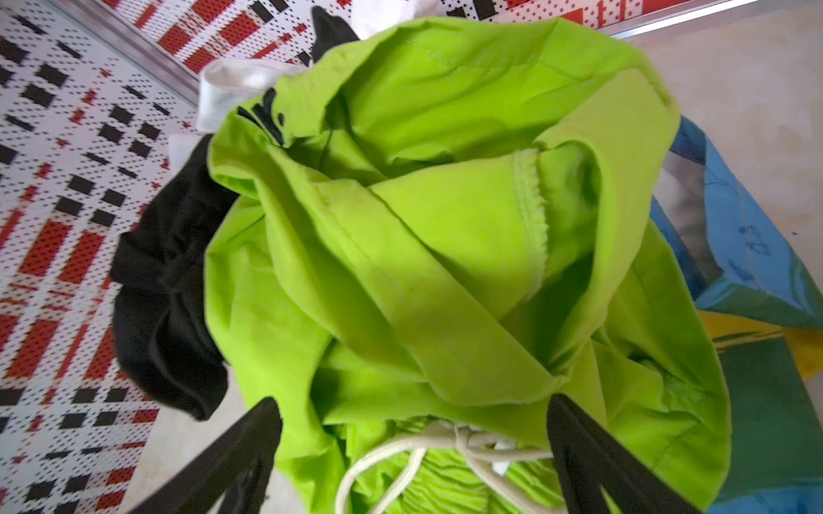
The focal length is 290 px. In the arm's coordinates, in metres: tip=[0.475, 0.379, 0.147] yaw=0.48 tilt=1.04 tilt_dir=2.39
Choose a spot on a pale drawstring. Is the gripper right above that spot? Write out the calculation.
Pale drawstring: pixel (445, 444)
Where the gripper would land: (444, 415)
Gap right in the image ≈ -0.007 m
Gap up in the image ≈ -0.011 m
Image right, in the arm's axes = (cos(yaw), sin(yaw)) = (cos(0.48), sin(0.48)) = (0.887, 0.462)
Image up, in the arm's axes = (-sin(yaw), cos(yaw)) = (-0.462, 0.887)
Move = gap right · image right + gap up · image up = -0.007 · (0.887, 0.462) + (-0.011) · (-0.462, 0.887) = (-0.001, -0.013) m
Goal = tip + move = (0.475, 0.379) + (-0.001, -0.013) = (0.474, 0.366) m
Length of the move = √((-0.001)² + (-0.013)²) = 0.013 m
Lined up (within 0.02 m)? 0.013 < 0.02, so yes
